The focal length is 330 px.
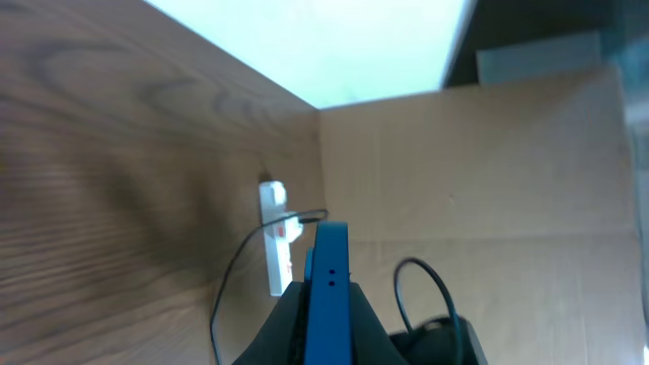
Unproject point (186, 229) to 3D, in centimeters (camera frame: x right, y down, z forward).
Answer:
(-17.0, 5.7, 39.6)

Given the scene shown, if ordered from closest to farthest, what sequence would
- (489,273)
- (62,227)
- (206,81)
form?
(62,227) < (206,81) < (489,273)

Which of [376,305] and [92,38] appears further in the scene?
[376,305]

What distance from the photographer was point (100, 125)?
0.975ft

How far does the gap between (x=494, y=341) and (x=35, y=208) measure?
1006mm

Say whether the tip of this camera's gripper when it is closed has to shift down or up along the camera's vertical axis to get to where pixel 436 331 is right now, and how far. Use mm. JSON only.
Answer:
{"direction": "down", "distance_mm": 94}

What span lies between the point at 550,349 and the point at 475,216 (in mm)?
384

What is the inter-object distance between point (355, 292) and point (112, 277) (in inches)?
11.68

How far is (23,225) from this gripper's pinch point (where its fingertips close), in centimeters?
25.5

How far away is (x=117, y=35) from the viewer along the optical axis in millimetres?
323

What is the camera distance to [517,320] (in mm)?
857

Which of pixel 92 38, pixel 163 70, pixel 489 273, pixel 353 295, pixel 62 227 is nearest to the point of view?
pixel 353 295

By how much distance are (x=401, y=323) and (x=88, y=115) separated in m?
0.912

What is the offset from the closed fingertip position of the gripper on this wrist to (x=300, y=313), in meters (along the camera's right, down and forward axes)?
(-0.005, -0.003, -0.018)

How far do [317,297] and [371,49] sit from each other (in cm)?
56.6

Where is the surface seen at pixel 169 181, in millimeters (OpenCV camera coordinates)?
(-180, -1, 377)

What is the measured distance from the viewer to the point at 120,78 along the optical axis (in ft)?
1.058

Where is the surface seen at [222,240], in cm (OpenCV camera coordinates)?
(-14.9, 8.3, 47.0)

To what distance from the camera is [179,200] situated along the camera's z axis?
0.391m

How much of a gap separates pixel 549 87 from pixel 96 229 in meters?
0.953

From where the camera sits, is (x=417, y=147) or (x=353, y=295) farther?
(x=417, y=147)

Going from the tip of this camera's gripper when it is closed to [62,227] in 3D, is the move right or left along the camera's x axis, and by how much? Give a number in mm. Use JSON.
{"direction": "left", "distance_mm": 208}

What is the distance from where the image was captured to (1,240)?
0.718 ft

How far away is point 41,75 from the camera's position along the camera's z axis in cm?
25.2

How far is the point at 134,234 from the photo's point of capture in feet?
1.056

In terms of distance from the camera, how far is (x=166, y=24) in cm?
39.3

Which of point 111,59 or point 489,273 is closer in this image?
point 111,59
